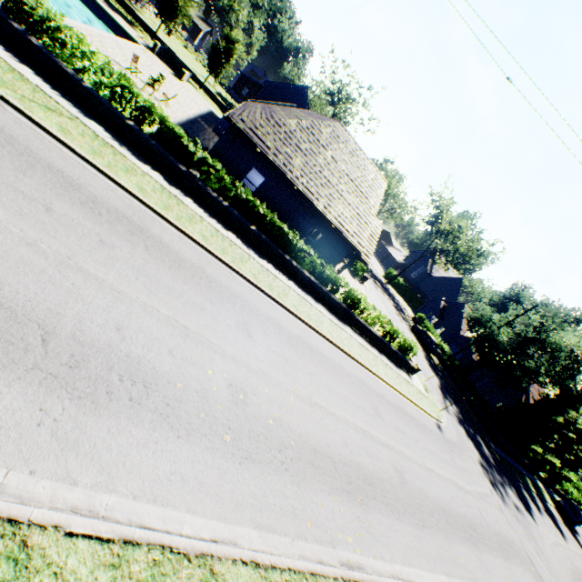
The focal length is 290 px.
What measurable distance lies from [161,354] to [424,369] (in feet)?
88.6

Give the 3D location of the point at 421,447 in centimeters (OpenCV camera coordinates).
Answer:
(657, 790, 1466)

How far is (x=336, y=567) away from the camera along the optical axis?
6324mm

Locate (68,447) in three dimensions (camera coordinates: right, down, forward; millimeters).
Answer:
(-3334, 2352, 4363)

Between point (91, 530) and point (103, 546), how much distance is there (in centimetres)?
26

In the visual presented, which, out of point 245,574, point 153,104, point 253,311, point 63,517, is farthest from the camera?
point 153,104

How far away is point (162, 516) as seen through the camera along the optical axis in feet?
15.4

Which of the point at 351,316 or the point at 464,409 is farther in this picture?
the point at 464,409

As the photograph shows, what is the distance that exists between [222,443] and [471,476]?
18.6 meters

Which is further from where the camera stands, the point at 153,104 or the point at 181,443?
the point at 153,104

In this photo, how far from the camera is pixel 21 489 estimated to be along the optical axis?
3744 mm

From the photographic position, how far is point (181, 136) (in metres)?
12.7

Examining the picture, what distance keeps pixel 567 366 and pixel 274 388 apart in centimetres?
3837

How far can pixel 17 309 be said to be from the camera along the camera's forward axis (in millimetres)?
5047

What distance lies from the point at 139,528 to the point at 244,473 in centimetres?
239

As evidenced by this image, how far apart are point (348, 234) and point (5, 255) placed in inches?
639

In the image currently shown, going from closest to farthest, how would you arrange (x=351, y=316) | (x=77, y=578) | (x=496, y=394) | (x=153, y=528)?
1. (x=77, y=578)
2. (x=153, y=528)
3. (x=351, y=316)
4. (x=496, y=394)

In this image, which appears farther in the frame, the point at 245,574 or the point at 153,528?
the point at 245,574

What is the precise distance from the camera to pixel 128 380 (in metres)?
5.70

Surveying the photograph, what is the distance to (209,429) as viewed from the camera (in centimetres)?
634

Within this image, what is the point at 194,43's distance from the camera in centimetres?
7344

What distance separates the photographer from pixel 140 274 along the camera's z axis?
7.82 m

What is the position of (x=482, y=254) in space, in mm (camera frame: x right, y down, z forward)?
(32603, -6273, 49562)
